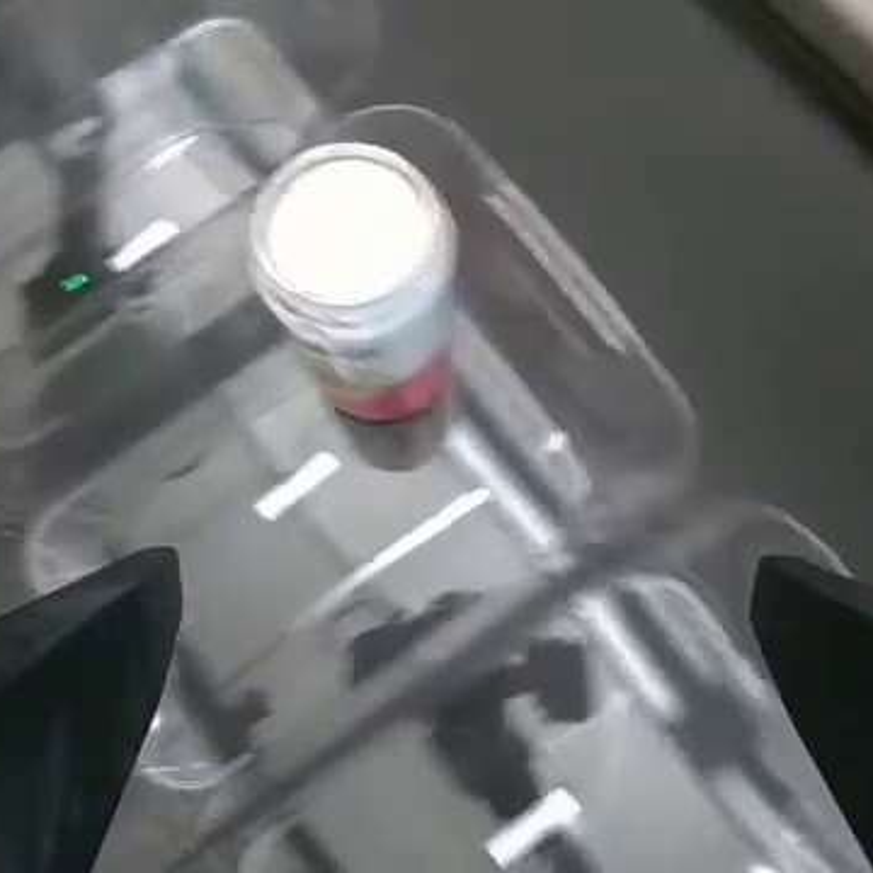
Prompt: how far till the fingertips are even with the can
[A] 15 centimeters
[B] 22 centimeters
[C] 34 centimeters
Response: [A] 15 centimeters

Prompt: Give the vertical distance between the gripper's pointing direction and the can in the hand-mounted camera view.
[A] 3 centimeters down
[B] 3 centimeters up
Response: [B] 3 centimeters up

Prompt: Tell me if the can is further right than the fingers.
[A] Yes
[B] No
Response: [B] No

